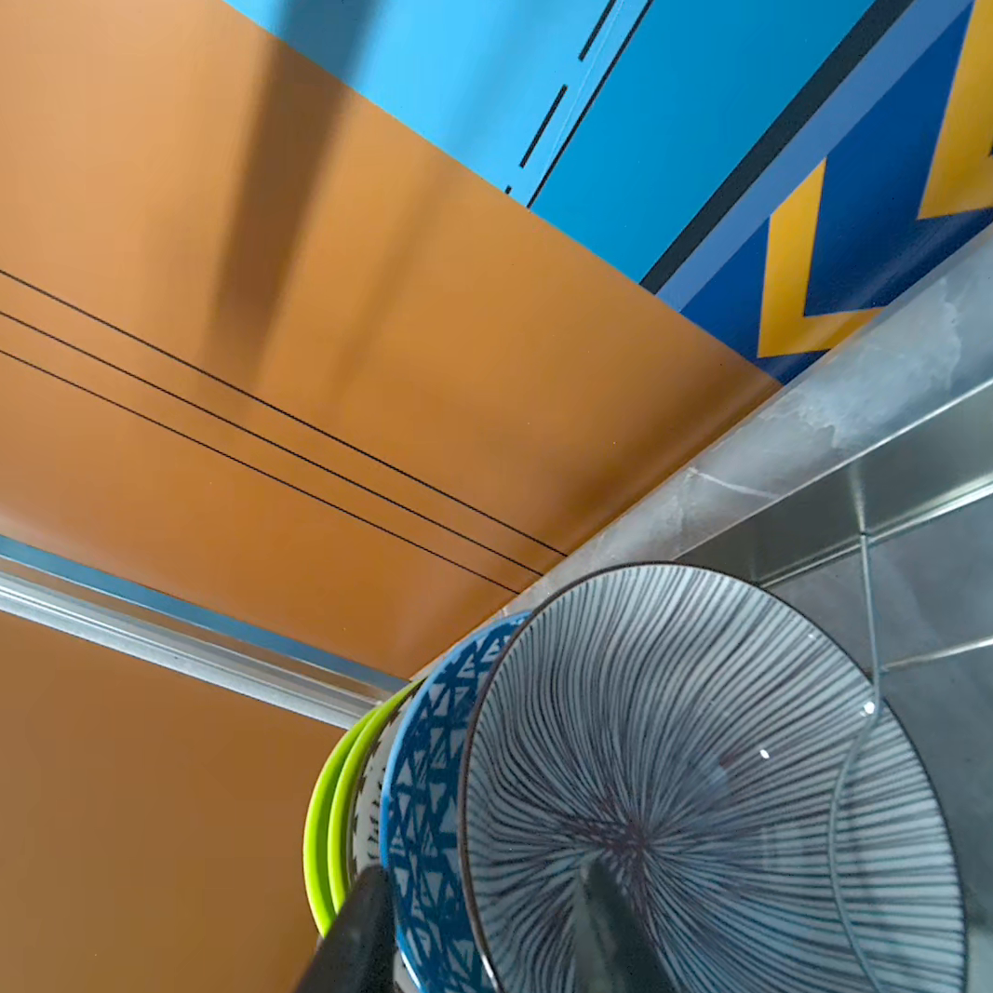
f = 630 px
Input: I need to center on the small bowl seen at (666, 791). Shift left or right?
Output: The lateral correction needed for the small bowl seen at (666, 791) is to the right.
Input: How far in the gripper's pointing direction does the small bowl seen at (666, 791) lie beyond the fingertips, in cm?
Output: The small bowl seen at (666, 791) lies ahead of the gripper tips, along the gripper axis, by 6.1 cm.
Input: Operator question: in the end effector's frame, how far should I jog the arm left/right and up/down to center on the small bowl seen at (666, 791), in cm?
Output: The alignment correction needed for the small bowl seen at (666, 791) in gripper coordinates is 4.8 cm to the right and 4.4 cm down.
